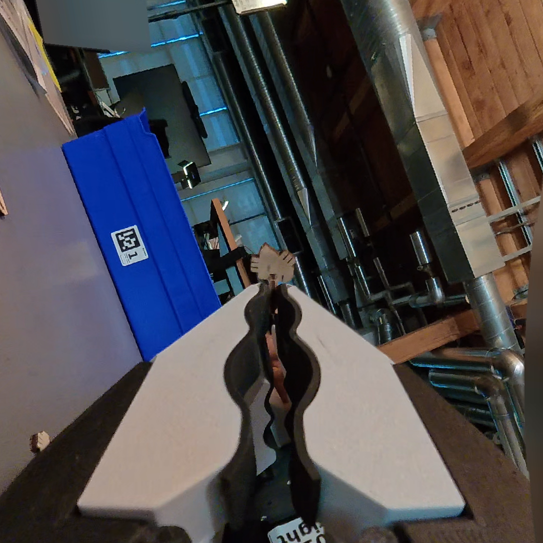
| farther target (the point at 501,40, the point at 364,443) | The point at 501,40 |
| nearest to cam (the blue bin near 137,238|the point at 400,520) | The point at 400,520 |
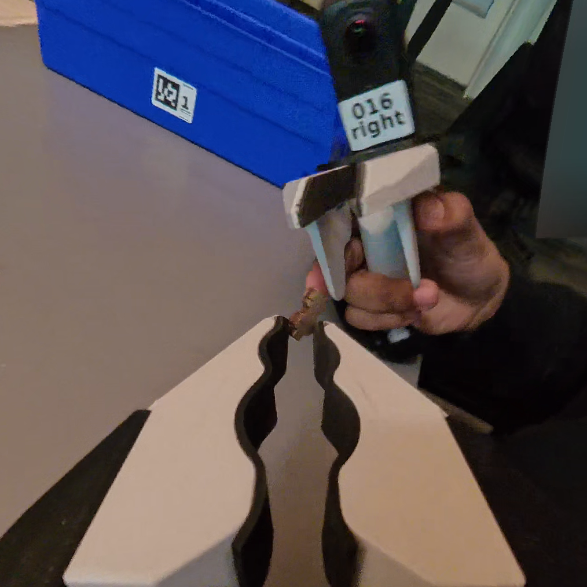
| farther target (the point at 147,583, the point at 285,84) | The point at 285,84 |
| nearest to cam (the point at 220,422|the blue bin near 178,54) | The point at 220,422 |
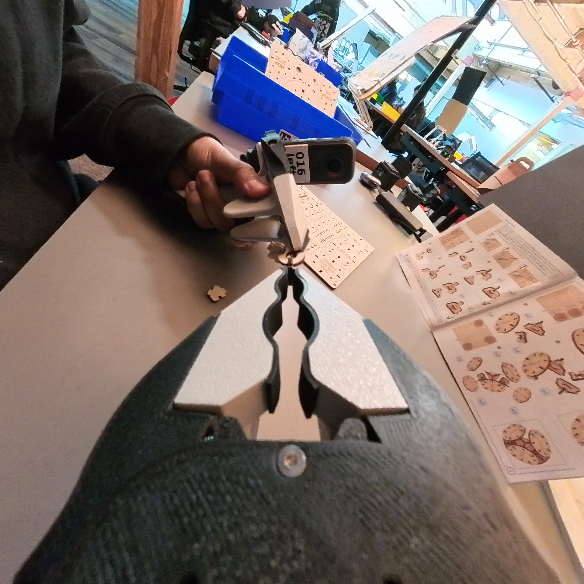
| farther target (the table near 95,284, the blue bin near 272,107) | The blue bin |
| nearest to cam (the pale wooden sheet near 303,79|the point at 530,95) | The pale wooden sheet near 303,79 |
